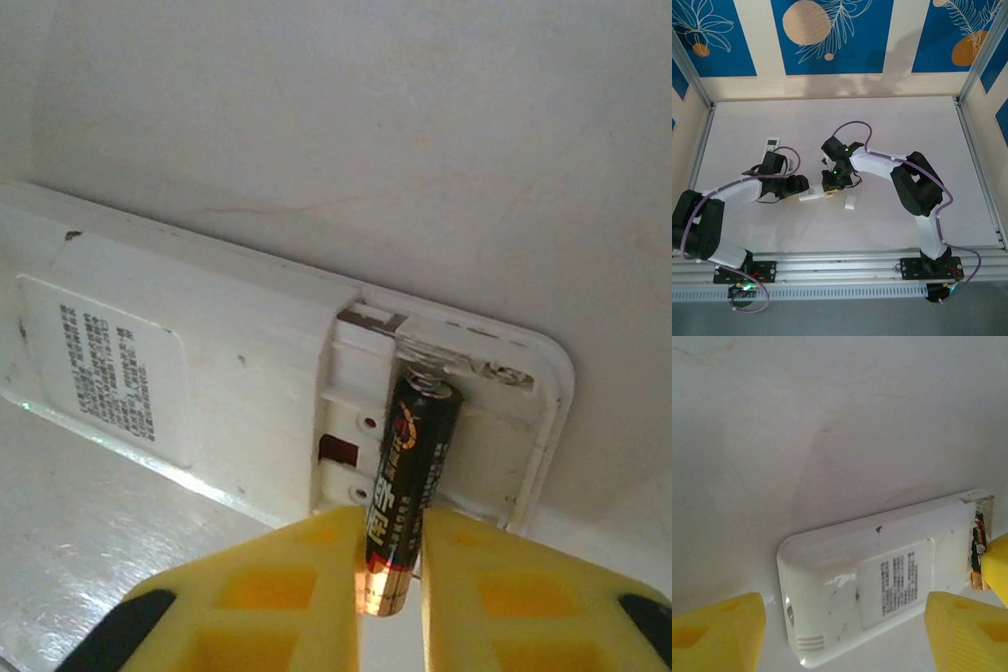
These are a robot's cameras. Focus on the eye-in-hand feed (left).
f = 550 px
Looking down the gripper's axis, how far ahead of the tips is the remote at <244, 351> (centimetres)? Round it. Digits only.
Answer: 1
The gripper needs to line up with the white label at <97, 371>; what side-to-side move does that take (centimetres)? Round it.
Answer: 6 left
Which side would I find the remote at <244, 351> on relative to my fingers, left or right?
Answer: left
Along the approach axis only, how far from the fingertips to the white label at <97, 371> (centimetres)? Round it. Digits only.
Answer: 2
